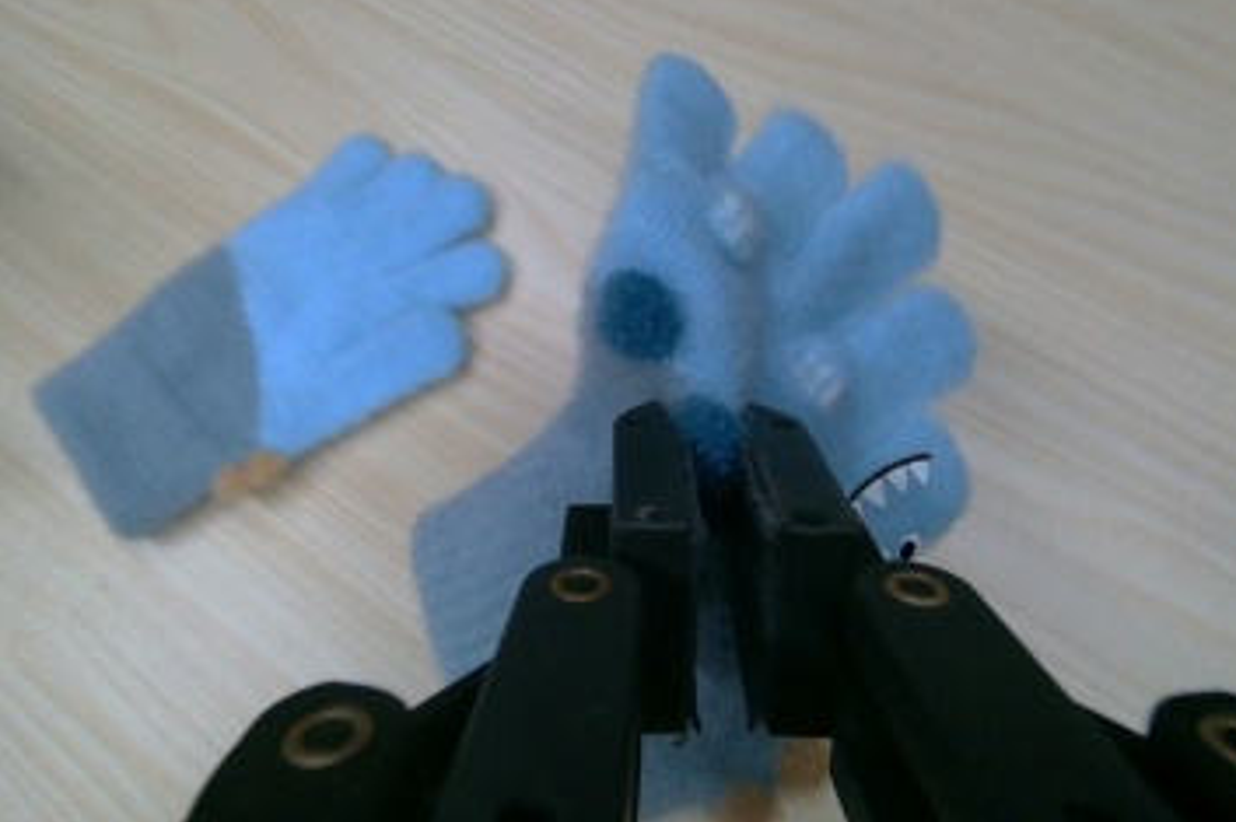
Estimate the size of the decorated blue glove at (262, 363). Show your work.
Real span ~ 13.6 cm
Edges: (92, 495), (483, 193)
Apparent span = sqrt((483 - 92)**2 + (495 - 193)**2) = 494 px
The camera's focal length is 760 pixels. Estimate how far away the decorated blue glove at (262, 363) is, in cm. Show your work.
Distance = focal length * real span / apparent span = 760 * 13.6 / 494 = 20.9 cm
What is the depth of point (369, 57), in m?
0.260
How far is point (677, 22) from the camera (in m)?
0.259
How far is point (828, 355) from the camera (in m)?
0.105
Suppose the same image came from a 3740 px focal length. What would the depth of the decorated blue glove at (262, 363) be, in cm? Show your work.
Distance = focal length * real span / apparent span = 3740 * 13.6 / 494 = 103.0 cm
